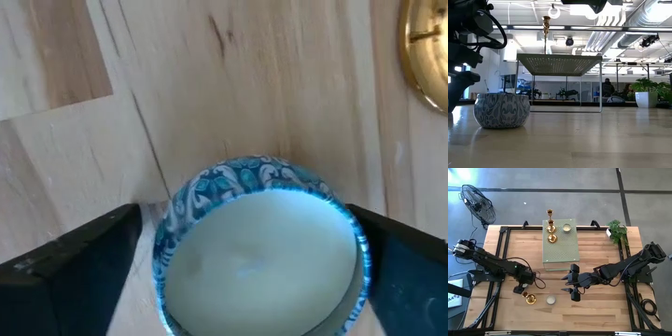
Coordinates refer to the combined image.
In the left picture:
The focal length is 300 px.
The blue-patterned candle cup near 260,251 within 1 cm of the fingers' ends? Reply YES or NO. NO
